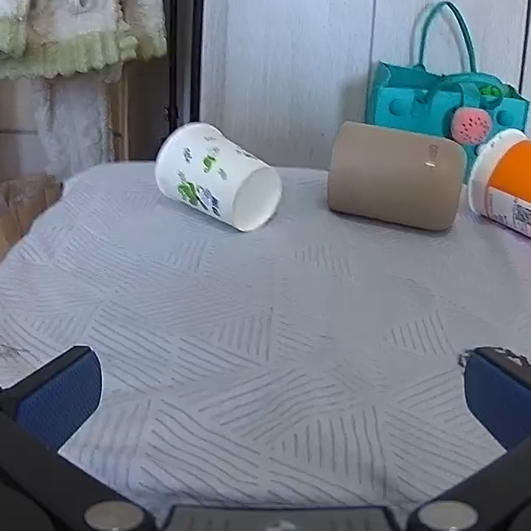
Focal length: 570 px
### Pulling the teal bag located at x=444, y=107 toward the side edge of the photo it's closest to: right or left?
right

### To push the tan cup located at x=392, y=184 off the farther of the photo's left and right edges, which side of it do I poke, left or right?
right

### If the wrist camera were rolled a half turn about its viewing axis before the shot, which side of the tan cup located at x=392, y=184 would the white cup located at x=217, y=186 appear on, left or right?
right

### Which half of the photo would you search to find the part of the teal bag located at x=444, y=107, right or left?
right

